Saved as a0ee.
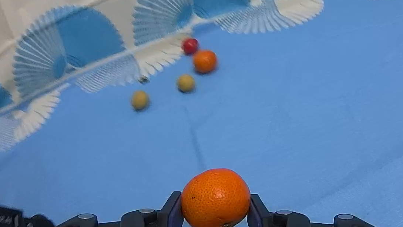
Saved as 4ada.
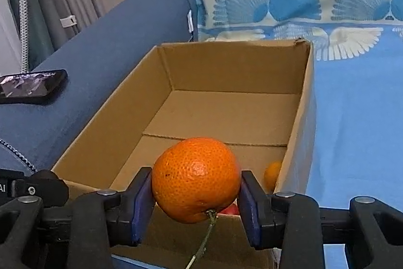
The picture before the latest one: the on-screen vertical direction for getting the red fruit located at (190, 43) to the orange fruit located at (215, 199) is down
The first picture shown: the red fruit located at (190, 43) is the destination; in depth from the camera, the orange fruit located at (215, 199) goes farther
